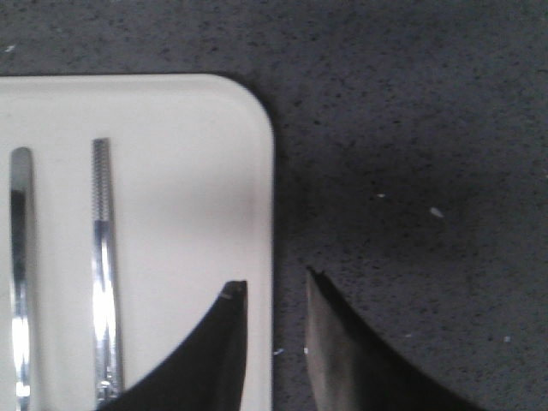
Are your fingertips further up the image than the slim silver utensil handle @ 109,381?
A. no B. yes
B. yes
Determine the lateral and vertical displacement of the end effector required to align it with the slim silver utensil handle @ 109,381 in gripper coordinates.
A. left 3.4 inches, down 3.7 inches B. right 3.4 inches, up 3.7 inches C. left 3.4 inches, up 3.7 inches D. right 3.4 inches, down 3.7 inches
A. left 3.4 inches, down 3.7 inches
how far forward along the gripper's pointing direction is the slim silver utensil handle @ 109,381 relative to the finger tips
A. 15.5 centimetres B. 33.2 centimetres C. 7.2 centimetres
C. 7.2 centimetres
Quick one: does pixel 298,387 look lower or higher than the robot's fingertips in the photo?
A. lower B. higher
A. lower
